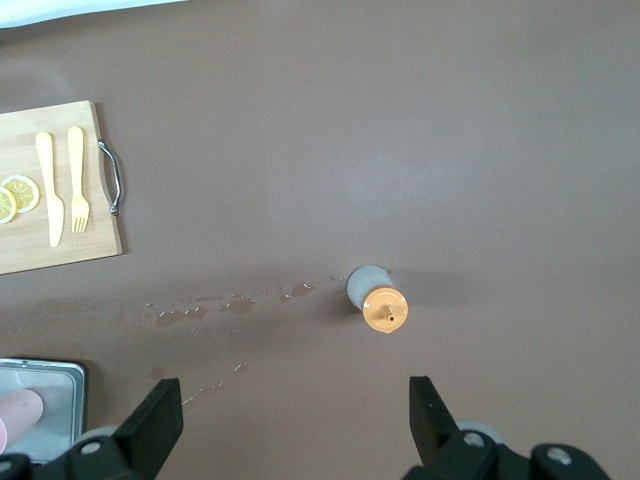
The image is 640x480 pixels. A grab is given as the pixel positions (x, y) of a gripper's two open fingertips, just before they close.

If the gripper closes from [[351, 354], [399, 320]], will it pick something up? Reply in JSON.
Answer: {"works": false, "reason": "finger_hits_object"}

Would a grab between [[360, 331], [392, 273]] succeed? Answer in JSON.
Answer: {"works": true}

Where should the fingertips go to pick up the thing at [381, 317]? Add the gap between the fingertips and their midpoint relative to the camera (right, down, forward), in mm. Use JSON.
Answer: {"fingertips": [[356, 320], [404, 284]], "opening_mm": 75, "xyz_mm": [72, 76, 481]}

